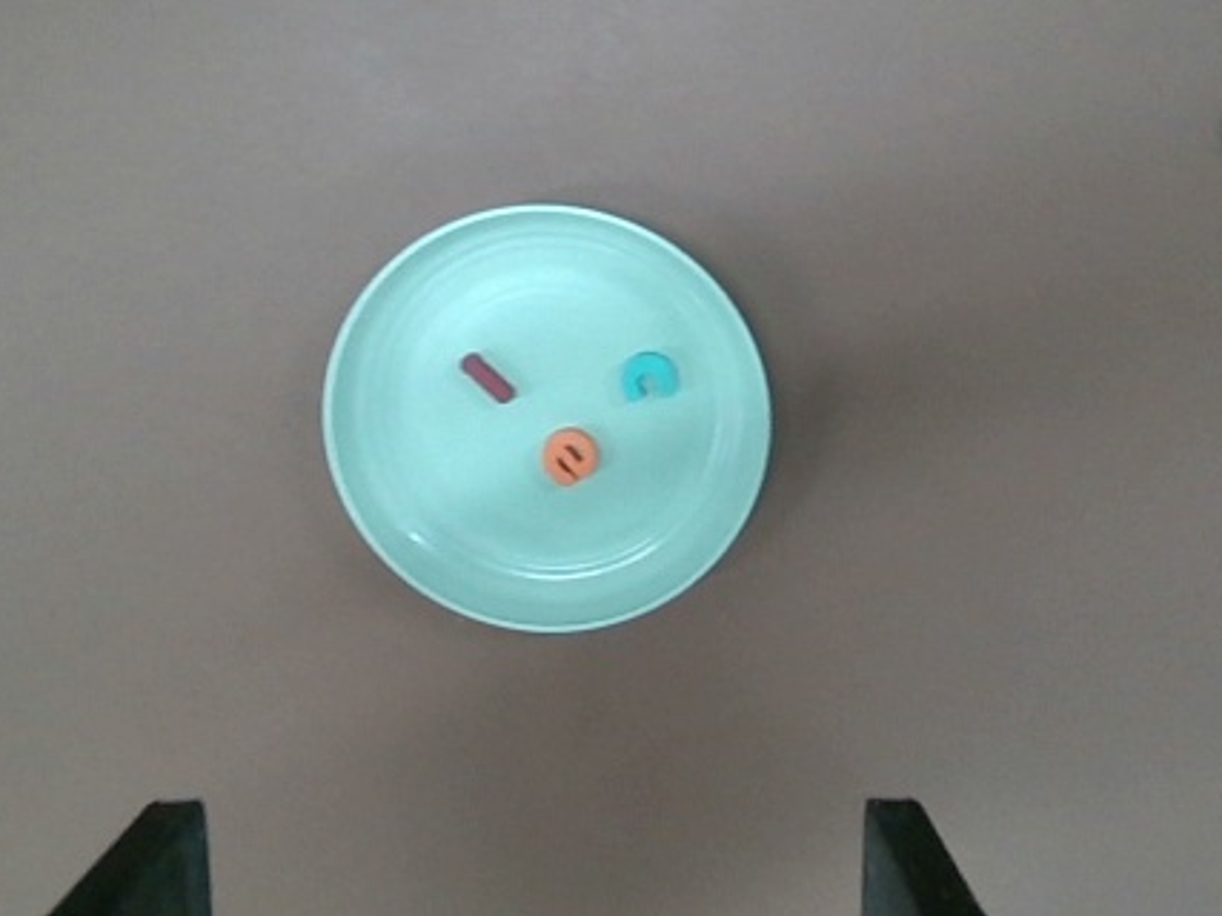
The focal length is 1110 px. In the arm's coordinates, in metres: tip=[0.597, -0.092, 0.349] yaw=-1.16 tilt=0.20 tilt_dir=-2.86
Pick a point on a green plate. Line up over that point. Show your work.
Green plate: at (565, 293)
Spot straight below the gripper: (605, 325)
Offset right in the image ≈ -0.017 m
Offset up in the image ≈ 0.015 m
Image right, in the arm's axes = (cos(yaw), sin(yaw)) = (cos(-1.16), sin(-1.16)) = (0.399, -0.917)
Image up, in the arm's axes = (-sin(yaw), cos(yaw)) = (0.917, 0.399)
Move = offset right · image right + offset up · image up = -0.017 · (0.399, -0.917) + 0.015 · (0.917, 0.399) = (0.007, 0.022) m
New position = tip + move = (0.597, -0.092) + (0.007, 0.022) = (0.604, -0.070) m
Distance to move = √(0.007² + 0.022²) = 0.023 m
Lined up before the move (within 0.02 m)? 0.023 ≥ 0.02, so no
